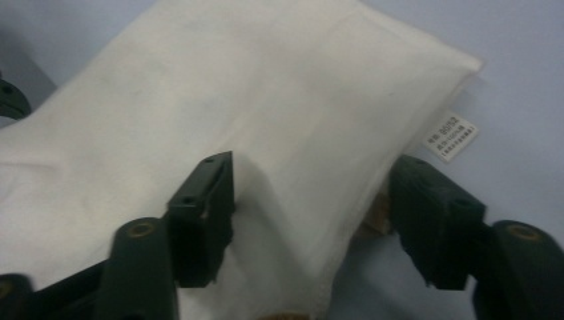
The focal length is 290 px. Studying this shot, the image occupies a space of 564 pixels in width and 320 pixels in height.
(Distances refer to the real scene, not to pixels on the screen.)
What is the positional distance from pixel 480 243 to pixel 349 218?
0.032 metres

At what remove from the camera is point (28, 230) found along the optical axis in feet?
0.340

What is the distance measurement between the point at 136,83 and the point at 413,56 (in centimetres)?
11.6

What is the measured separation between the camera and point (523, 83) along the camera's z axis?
12.0cm

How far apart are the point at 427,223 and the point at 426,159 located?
5.0 cm

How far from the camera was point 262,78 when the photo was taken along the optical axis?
12.0cm

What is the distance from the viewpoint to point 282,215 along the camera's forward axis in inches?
3.39

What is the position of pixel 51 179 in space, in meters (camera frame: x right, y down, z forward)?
(-0.090, 0.008, 0.112)

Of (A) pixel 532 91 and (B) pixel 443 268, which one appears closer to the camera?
(B) pixel 443 268

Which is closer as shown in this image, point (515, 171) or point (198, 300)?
point (198, 300)

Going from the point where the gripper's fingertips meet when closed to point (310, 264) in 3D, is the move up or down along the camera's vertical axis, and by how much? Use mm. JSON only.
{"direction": "down", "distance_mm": 22}

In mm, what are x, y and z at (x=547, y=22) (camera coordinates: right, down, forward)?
(119, -62, 129)

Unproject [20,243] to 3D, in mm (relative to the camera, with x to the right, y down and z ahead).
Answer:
(-87, 28, 96)

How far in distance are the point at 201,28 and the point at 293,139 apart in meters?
0.072

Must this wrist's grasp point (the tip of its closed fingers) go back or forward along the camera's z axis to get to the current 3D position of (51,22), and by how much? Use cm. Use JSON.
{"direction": "forward", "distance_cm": 4.2}

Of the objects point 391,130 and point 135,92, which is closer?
point 391,130

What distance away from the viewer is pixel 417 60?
0.114 meters

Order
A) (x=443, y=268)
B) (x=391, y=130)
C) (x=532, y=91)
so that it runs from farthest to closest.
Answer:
(x=532, y=91), (x=391, y=130), (x=443, y=268)

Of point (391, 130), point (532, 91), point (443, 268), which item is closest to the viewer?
point (443, 268)

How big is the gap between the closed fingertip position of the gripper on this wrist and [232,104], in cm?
4.1

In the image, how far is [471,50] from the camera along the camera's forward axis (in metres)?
0.127

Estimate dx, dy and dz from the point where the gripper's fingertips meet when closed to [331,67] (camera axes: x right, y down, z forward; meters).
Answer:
(0.012, -0.044, 0.006)

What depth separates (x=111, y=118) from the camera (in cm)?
11.9

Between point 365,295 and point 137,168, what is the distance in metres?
0.094

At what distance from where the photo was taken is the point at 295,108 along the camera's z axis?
4.47 inches

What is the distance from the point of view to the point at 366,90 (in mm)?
112

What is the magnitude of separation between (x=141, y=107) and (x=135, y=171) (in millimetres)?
28
